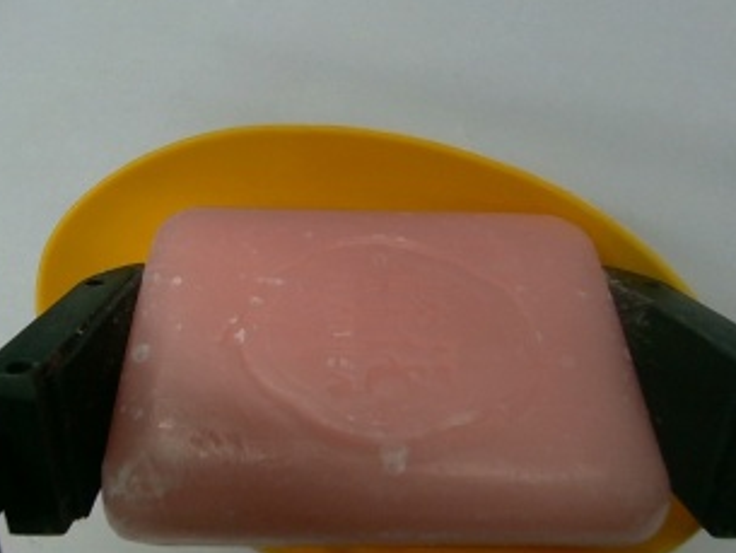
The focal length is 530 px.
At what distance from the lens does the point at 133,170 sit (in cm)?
10.8

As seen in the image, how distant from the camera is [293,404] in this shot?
0.068 m

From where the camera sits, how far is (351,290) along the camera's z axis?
0.078 meters

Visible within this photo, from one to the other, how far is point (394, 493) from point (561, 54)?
14.8 cm

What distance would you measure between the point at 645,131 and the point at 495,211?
3.66 inches

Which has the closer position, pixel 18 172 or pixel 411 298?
pixel 411 298

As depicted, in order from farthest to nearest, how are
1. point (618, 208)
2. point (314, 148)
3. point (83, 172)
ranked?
1. point (83, 172)
2. point (618, 208)
3. point (314, 148)

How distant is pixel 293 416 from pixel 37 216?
0.155 m

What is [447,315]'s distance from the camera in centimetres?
7.8

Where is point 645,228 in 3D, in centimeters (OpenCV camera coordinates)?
(7.5, -1.3, 14.9)

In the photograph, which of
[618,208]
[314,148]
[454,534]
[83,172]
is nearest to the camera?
[454,534]

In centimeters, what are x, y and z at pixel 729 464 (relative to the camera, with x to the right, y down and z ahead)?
(4.5, 2.4, 7.0)

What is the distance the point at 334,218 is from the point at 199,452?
0.041 meters

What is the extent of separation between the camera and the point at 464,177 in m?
0.091

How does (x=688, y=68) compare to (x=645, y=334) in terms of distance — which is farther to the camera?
(x=688, y=68)

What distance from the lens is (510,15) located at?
0.171 m

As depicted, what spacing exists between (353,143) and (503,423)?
0.198ft

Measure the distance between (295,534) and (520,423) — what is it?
3.2 cm

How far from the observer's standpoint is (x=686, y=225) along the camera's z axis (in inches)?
5.79

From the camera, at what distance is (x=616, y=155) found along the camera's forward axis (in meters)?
0.155

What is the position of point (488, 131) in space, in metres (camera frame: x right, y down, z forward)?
(0.036, -0.044, 0.162)

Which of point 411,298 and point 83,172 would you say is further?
point 83,172

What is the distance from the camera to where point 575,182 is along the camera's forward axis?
0.154 meters
